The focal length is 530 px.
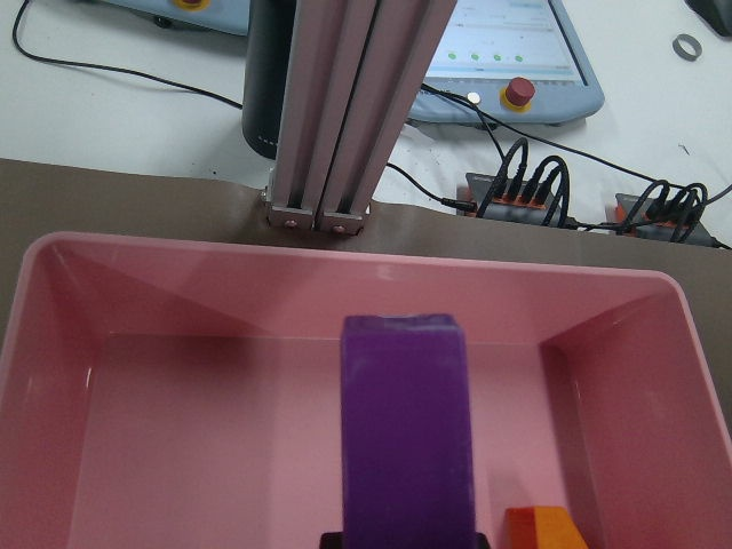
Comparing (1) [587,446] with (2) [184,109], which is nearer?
(1) [587,446]

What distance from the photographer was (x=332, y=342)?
0.336 meters

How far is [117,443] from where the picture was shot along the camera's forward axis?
0.285 metres

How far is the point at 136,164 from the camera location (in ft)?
1.593

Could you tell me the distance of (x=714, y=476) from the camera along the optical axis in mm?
260

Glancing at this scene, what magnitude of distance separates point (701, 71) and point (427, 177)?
0.497 metres

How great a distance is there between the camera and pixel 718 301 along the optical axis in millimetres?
433

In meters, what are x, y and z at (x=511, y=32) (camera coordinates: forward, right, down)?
(0.643, 0.177, -0.296)

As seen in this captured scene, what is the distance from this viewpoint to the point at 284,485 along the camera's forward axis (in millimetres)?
295

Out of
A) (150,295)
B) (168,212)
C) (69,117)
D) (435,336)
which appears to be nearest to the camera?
(435,336)

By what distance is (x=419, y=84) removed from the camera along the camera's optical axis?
0.251 meters

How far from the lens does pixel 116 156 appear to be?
1.589 ft

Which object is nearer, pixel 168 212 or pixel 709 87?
pixel 168 212

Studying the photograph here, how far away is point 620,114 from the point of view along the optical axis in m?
0.671

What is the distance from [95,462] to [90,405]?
1.20 inches

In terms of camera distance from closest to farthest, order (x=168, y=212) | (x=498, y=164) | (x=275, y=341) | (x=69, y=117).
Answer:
(x=275, y=341)
(x=168, y=212)
(x=69, y=117)
(x=498, y=164)

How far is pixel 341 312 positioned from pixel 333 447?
7.9cm

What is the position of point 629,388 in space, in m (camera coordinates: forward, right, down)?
(0.316, 0.157, 0.067)

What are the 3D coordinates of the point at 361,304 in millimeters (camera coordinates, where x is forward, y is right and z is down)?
(297, -2, 16)

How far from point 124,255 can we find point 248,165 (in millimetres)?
294

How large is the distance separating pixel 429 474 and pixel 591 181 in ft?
1.848

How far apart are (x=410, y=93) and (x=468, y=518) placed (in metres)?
0.195

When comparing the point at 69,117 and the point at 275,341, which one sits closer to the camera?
the point at 275,341
